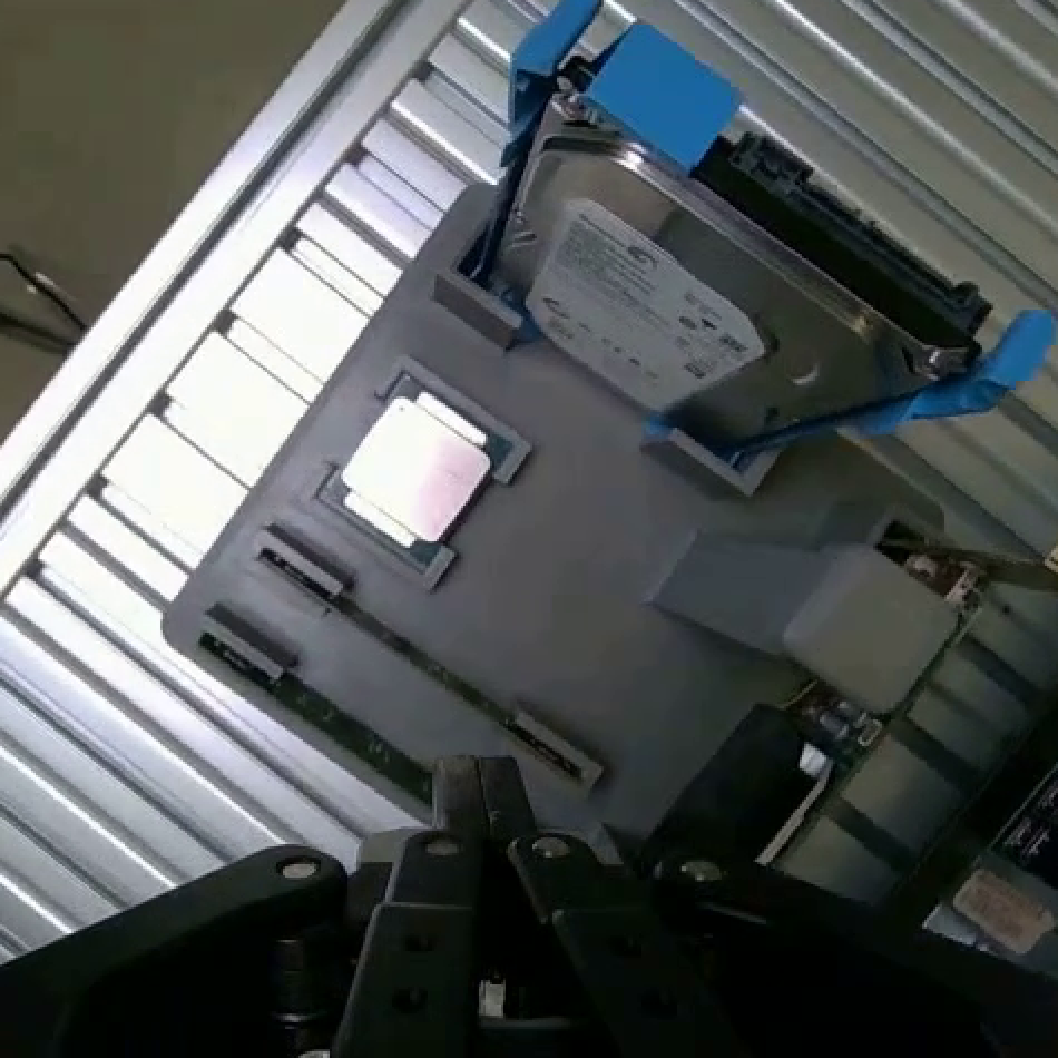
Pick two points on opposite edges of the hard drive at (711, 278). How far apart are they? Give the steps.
True size ≈ 9.6 cm
Edge pixels: (533, 150), (878, 399)
Size in the image = √((878 - 533)² + (399 - 150)²) = 425 px
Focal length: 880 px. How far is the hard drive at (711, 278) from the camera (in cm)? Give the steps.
Distance from the camera = focal length × true size / size in the image = 880 × 9.6 / 425 = 19.9 cm
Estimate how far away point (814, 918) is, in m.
0.093
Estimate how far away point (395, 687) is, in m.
0.325
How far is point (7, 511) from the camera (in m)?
0.338
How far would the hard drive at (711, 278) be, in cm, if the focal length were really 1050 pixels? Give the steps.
Distance from the camera = focal length × true size / size in the image = 1050 × 9.6 / 425 = 23.7 cm
